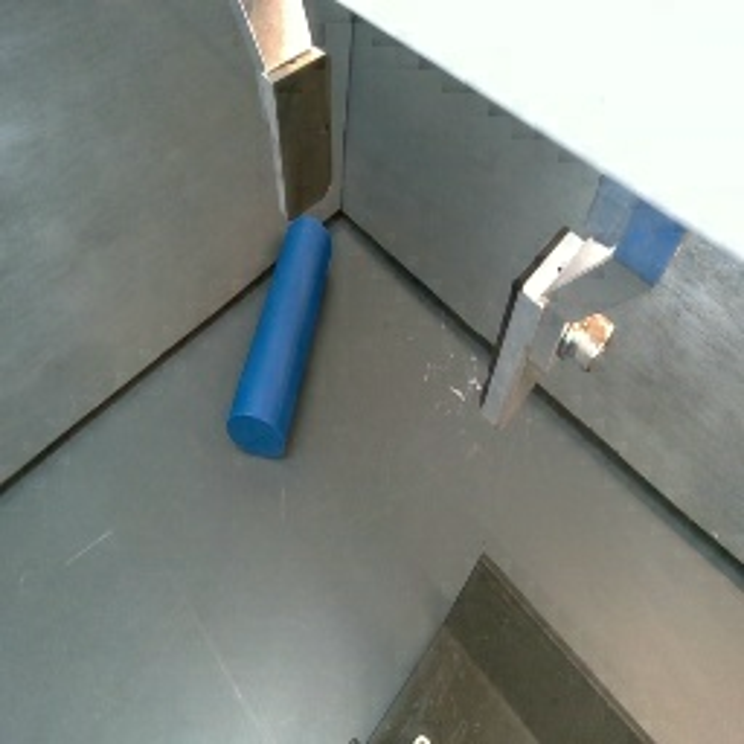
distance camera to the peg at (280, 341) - 32.0 cm
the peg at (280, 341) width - 4.2 cm
